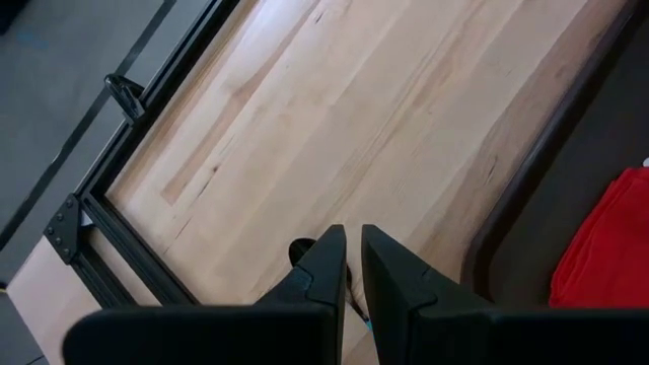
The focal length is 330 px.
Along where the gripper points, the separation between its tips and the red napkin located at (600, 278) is 10.2 cm.
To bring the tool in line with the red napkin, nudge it right.
